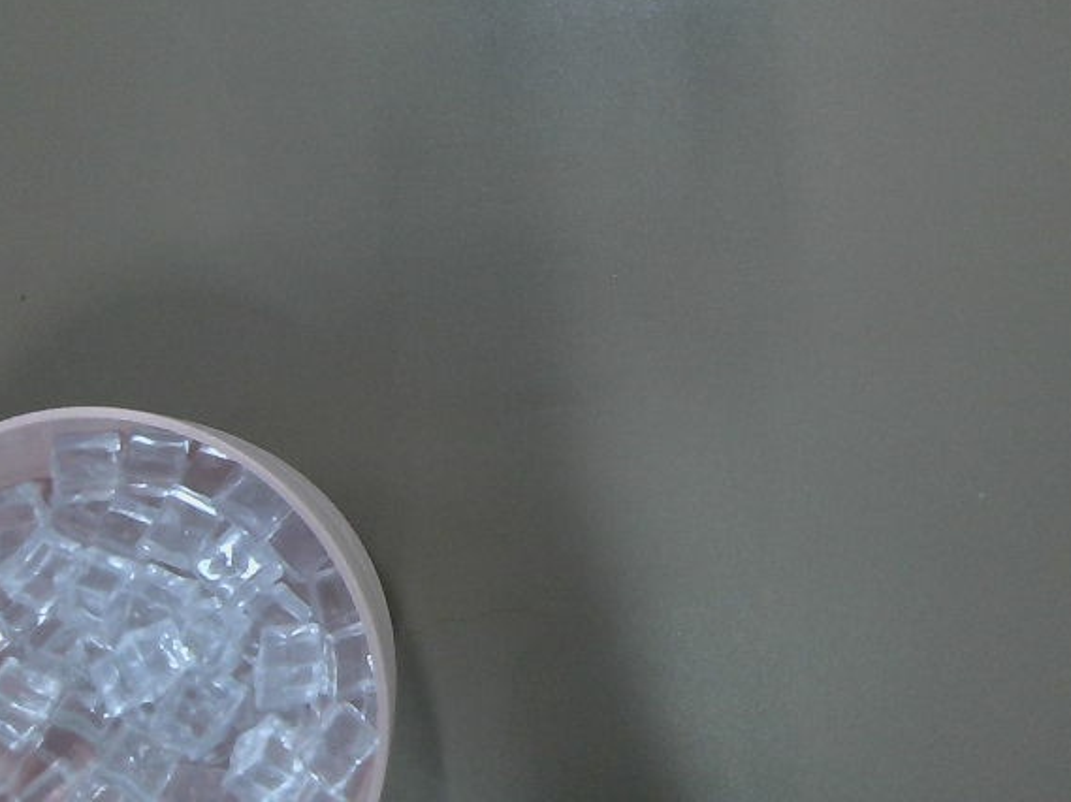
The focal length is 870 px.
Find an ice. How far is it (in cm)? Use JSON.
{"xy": [296, 671], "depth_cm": 32.3}
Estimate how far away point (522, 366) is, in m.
0.373
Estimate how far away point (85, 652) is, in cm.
32.4
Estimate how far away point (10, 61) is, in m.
0.389
